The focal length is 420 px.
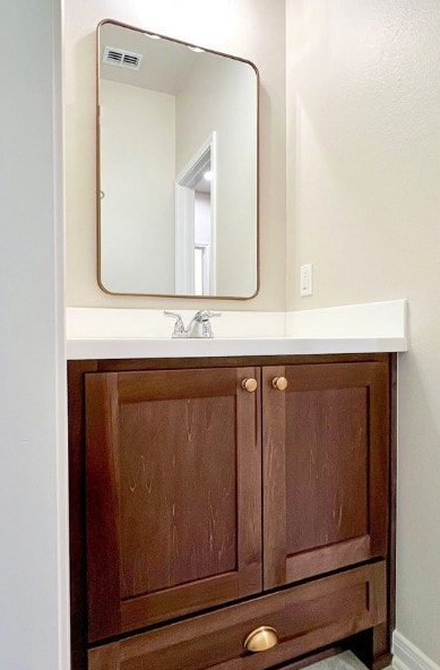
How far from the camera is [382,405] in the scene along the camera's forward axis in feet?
3.59

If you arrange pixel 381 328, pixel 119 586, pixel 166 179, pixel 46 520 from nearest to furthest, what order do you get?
1. pixel 46 520
2. pixel 119 586
3. pixel 381 328
4. pixel 166 179

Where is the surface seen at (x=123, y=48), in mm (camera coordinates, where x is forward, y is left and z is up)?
(1424, 314, 947)

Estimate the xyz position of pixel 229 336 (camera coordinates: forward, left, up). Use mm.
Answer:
(1574, -37, -7)

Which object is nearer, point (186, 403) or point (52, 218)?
point (52, 218)

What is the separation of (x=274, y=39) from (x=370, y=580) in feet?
6.29

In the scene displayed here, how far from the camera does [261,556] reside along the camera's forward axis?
94 centimetres

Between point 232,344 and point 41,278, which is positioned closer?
point 41,278

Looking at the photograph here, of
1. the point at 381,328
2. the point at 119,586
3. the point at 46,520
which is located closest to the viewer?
the point at 46,520

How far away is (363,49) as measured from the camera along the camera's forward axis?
1264 mm

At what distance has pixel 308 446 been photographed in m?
0.99

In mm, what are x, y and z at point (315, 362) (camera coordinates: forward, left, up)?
(1003, -232, -68)

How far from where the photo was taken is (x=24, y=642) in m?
0.48

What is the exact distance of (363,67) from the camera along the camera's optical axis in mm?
1263

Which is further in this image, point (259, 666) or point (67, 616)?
point (259, 666)

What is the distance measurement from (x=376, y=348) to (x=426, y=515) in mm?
443

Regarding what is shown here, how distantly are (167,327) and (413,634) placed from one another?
3.75ft

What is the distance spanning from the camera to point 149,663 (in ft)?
2.79

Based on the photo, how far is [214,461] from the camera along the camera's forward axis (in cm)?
90

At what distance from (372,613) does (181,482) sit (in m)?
0.67

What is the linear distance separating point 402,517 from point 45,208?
1122 millimetres

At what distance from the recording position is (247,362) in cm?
93

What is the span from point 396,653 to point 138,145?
5.64ft
